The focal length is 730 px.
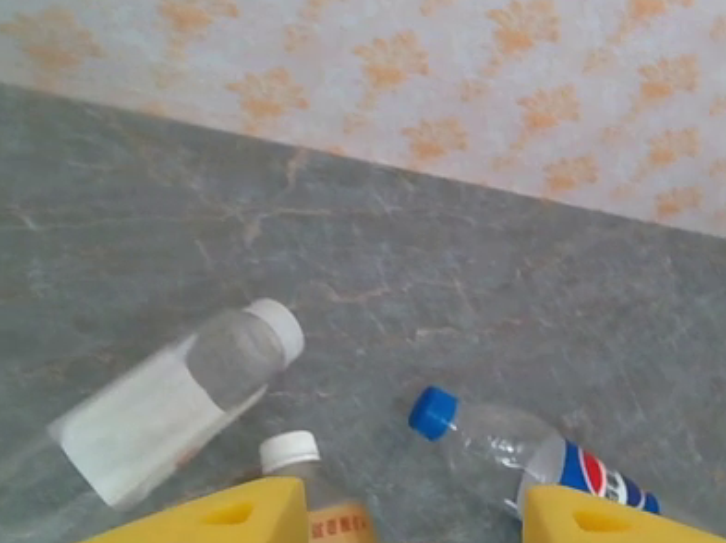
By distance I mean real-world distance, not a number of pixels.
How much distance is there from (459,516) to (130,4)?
1.238 ft

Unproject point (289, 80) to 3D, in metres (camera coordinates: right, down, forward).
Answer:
(-0.051, -0.135, 0.512)

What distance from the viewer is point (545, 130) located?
1.936ft

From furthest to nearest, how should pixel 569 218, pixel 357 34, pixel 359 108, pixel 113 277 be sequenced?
pixel 569 218
pixel 359 108
pixel 357 34
pixel 113 277

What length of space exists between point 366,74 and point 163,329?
0.23 metres

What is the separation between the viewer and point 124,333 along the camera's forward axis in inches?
16.76

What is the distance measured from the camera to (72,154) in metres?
0.47

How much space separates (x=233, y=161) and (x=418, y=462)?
0.24 metres

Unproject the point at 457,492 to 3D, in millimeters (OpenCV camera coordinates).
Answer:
(61, 142, 468)

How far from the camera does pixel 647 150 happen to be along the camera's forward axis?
2.071 feet

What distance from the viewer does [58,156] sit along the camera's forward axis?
464 millimetres

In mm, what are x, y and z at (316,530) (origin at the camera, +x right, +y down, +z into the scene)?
(-21, 123, 349)

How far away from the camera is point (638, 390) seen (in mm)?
593

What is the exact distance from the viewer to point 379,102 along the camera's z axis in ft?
1.78

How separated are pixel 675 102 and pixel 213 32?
14.59 inches

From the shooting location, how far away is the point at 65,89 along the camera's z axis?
19.40 inches

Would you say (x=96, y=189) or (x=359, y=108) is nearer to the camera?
(x=96, y=189)

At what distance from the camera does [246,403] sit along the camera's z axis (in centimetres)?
37.4

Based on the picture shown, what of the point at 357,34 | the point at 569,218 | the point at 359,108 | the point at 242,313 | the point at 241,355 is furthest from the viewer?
the point at 569,218

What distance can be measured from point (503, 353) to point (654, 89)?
244 millimetres

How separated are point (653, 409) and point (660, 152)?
0.744 ft

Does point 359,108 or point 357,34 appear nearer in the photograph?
point 357,34

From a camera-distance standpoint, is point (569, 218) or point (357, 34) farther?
point (569, 218)
